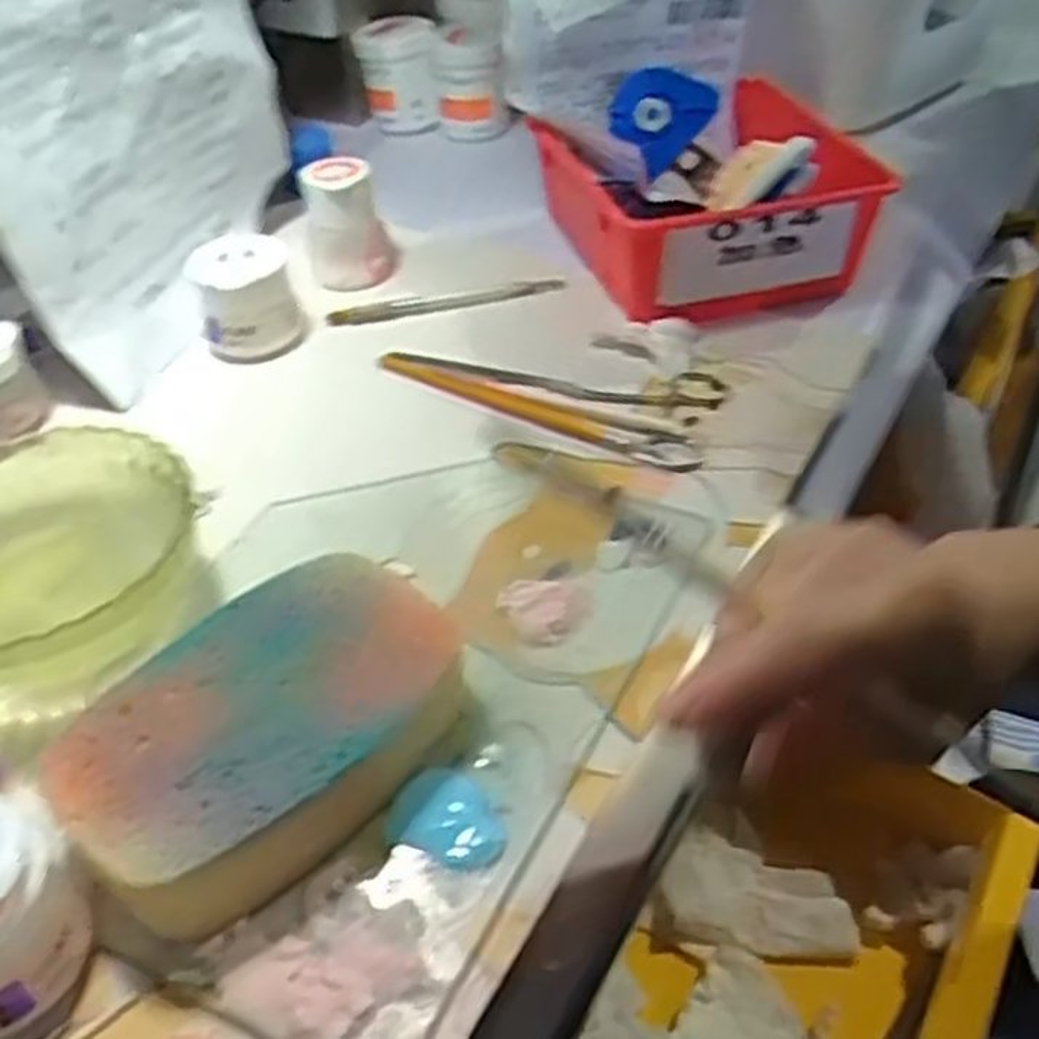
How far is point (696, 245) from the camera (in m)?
0.562
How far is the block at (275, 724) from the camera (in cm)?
36.3
